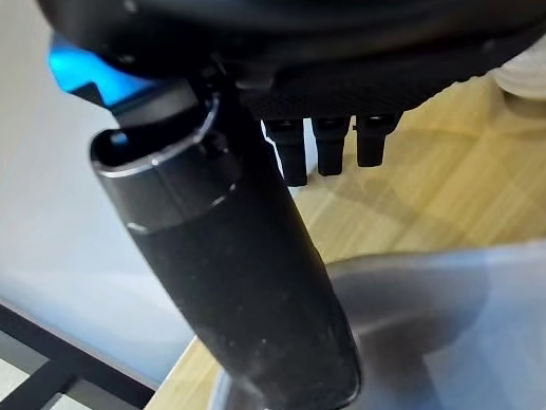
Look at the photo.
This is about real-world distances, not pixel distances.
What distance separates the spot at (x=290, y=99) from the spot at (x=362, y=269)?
95 mm.
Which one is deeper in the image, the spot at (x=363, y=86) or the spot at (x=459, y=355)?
The spot at (x=459, y=355).
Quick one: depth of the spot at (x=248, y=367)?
78 mm.
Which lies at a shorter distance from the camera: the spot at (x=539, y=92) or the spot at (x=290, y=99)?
The spot at (x=290, y=99).
